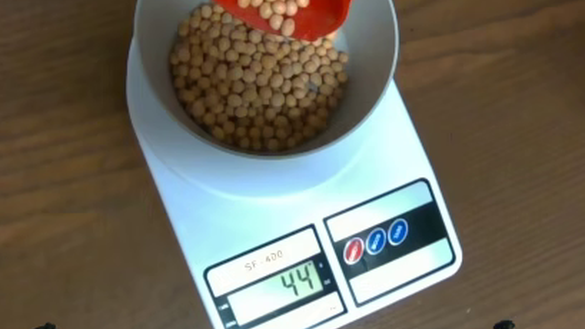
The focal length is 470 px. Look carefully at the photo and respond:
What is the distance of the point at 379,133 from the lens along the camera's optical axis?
0.276m

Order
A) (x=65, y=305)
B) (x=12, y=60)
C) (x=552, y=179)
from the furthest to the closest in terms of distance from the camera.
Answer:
(x=552, y=179)
(x=12, y=60)
(x=65, y=305)

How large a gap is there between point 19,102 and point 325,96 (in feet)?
0.598

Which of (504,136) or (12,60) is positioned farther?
(504,136)

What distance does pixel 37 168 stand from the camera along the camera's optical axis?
27.0 cm

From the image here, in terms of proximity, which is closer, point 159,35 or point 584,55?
point 159,35

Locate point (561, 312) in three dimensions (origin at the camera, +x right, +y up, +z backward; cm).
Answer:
(17.4, -9.6, -29.6)

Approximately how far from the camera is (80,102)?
0.920 ft

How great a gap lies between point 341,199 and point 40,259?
177 millimetres

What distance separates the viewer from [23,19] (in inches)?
11.22

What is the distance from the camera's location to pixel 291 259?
0.851 ft

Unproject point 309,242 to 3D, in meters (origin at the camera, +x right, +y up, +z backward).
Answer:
(0.010, -0.044, -0.262)

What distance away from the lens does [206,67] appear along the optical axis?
23.7 centimetres

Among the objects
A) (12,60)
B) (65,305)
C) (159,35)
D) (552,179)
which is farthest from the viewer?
(552,179)

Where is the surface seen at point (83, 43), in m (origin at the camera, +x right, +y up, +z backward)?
(-0.128, 0.074, -0.287)

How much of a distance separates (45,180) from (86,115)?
1.81 inches

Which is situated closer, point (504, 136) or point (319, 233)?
point (319, 233)

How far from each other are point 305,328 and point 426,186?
10.9cm

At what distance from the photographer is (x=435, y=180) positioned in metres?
0.300

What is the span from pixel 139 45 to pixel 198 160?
62 millimetres

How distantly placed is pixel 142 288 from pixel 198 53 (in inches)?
5.39

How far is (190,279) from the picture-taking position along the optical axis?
270 mm

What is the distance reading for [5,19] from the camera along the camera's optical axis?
284 mm
